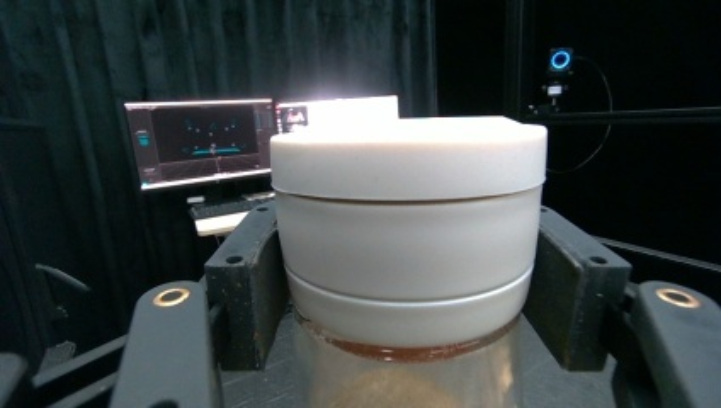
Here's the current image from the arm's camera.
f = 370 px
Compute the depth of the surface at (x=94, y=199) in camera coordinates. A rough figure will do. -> approx. 194 centimeters
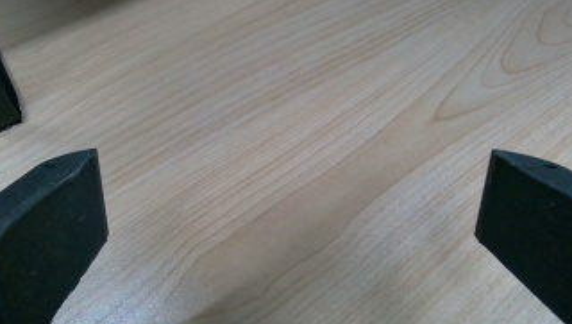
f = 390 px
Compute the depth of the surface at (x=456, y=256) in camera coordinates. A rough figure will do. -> approx. 12 centimeters
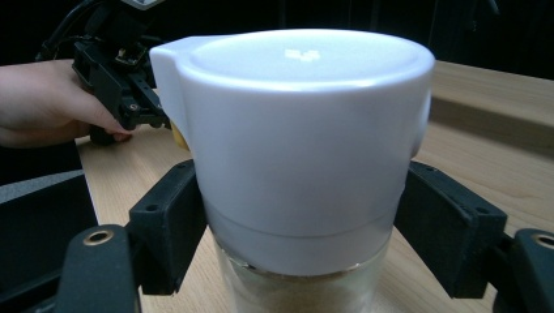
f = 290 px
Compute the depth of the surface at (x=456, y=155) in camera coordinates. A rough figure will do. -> approx. 28 centimeters
